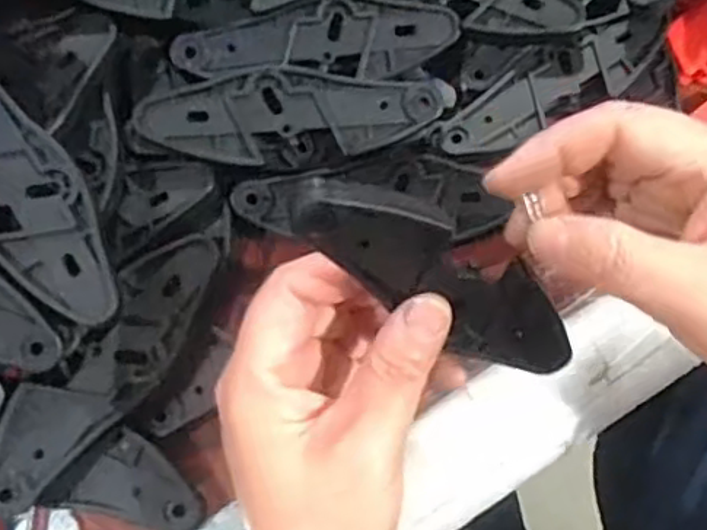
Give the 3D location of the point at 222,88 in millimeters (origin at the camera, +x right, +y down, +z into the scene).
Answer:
(-55, -75, 355)

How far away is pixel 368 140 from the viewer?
0.358m

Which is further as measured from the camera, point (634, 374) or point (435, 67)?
point (435, 67)

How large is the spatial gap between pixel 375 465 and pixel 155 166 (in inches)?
6.81

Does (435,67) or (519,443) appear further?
(435,67)

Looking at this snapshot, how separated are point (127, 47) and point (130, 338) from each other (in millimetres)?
133

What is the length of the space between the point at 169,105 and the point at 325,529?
0.186 m

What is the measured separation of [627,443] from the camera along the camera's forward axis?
518 mm

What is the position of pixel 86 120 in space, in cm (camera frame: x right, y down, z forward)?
(-11.0, -6.1, 35.7)

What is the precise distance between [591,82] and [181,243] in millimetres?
196

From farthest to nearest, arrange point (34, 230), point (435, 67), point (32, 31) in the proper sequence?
point (435, 67), point (32, 31), point (34, 230)

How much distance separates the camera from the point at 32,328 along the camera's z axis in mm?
322

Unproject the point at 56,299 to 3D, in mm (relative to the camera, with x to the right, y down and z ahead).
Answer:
(-110, 12, 323)

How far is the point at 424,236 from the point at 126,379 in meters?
0.145

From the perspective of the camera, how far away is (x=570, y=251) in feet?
0.831

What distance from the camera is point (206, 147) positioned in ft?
1.167

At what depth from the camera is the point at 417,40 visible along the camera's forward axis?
378 millimetres

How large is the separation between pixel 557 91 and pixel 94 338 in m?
0.225

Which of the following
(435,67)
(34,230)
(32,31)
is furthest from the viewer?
(435,67)

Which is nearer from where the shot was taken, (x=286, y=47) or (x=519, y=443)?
(x=519, y=443)

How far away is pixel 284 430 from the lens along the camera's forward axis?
271 mm

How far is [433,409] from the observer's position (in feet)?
1.131

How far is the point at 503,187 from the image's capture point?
0.851 ft
